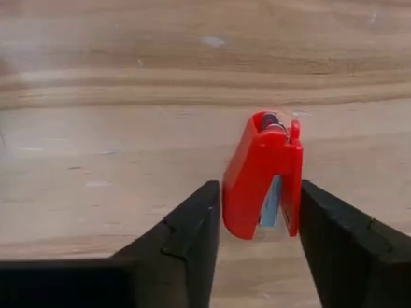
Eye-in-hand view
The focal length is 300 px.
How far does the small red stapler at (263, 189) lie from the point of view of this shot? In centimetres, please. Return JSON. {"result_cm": 9.8}
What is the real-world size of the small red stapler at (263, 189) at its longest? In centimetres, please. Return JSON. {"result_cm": 4.0}
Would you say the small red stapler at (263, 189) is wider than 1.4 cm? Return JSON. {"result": true}
